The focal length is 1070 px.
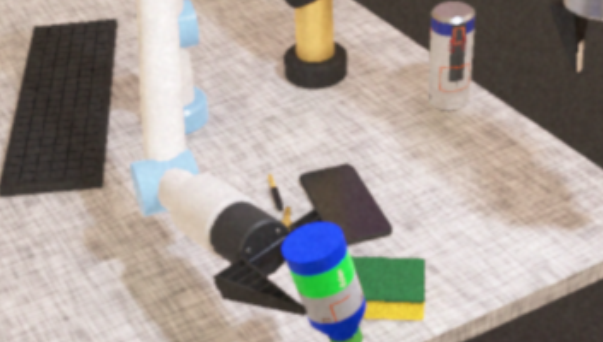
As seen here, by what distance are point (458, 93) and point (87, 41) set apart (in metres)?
0.56

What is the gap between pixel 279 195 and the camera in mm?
1270

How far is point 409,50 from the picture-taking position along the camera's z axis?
1.56 m

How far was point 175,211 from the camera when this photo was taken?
1079 millimetres

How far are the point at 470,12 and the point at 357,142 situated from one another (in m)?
0.21

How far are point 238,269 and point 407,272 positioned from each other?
0.21 metres

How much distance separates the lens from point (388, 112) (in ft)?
4.68

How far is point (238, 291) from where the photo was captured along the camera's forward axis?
0.96 metres

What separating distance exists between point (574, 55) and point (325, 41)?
1.503 ft

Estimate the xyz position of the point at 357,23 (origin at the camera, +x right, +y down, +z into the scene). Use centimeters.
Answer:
(8.4, -22.1, 163.3)

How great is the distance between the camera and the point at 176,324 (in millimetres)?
1108

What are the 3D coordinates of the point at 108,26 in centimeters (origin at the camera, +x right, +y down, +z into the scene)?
(-29.4, -22.0, 162.9)

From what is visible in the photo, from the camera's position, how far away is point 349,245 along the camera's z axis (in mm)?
1201

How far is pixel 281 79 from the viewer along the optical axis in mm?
1509
